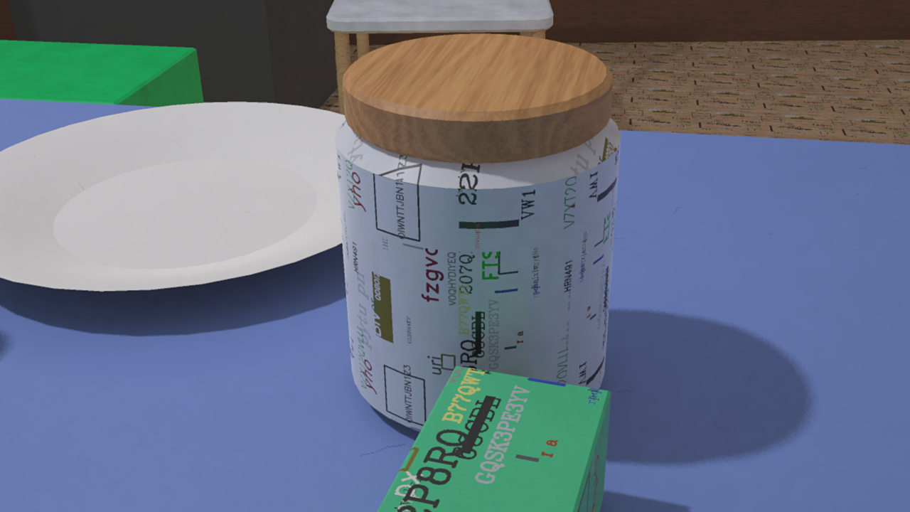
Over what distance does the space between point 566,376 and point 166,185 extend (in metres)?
0.262

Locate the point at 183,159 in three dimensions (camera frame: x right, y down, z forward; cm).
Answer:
(-14.2, -5.0, 51.6)

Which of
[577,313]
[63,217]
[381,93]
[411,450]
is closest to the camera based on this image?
[411,450]

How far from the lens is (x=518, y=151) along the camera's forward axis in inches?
10.52

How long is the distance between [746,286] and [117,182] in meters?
0.304

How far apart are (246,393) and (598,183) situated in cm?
14.3

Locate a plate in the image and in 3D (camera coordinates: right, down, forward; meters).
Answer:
[170, 196], at (-0.137, -0.029, 0.476)

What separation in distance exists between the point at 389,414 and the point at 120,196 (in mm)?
227

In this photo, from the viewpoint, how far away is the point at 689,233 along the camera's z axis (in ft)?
1.453

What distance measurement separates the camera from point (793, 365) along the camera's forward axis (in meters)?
0.351

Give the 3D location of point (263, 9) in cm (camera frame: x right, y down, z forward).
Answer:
(-45.3, -58.2, 233.5)

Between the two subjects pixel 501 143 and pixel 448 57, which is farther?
pixel 448 57

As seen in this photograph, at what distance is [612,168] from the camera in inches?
11.45

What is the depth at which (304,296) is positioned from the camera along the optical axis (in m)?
0.398

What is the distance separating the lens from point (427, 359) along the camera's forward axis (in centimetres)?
29.6

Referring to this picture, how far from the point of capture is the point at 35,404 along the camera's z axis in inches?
13.19

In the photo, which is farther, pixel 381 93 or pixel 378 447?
pixel 378 447

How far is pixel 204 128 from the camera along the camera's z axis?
20.99 inches
